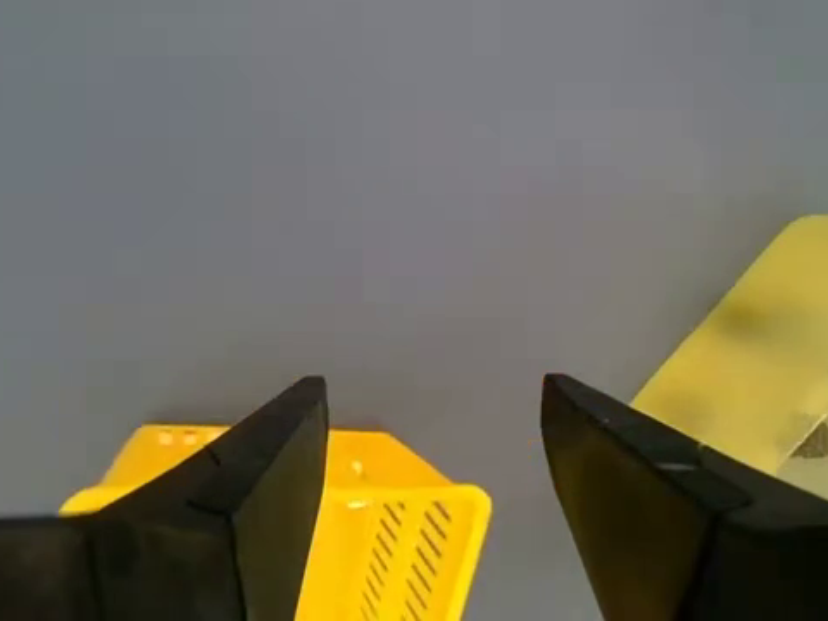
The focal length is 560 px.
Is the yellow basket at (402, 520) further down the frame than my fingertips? Yes.
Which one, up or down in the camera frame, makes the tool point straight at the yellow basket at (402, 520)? Down.
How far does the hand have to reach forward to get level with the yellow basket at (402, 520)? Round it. Roughly 6 centimetres.
